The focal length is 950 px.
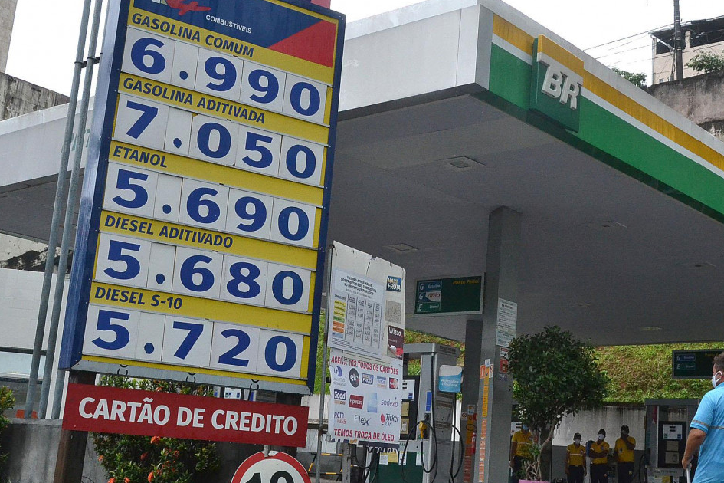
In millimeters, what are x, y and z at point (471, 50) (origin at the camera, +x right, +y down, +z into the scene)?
(1050, -1828, 9036)

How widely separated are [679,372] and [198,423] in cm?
1724

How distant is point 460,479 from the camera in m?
17.0

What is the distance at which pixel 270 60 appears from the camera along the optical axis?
7.08 metres

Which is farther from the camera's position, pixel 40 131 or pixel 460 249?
pixel 460 249

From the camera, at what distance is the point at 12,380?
2843 centimetres

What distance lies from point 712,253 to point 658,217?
240cm

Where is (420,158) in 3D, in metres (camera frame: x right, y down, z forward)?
(0.73, -1.04, 11.80)

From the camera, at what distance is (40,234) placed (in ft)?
61.3

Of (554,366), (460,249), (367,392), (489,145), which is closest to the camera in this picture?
(367,392)

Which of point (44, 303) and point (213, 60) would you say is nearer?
point (213, 60)

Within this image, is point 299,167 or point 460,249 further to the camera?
point 460,249

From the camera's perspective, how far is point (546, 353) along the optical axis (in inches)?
538

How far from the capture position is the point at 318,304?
22.6 feet

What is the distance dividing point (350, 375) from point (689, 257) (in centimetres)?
973

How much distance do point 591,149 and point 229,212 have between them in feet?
17.2

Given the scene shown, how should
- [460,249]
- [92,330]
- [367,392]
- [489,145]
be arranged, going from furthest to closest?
[460,249] → [489,145] → [367,392] → [92,330]

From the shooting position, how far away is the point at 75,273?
6234 mm

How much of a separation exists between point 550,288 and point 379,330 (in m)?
12.0

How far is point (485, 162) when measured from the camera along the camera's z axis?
1170 centimetres

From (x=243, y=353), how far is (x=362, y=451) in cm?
1048

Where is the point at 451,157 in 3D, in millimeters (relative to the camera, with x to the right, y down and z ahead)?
(1103, -1032, 11635)

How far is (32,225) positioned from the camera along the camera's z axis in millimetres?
17916
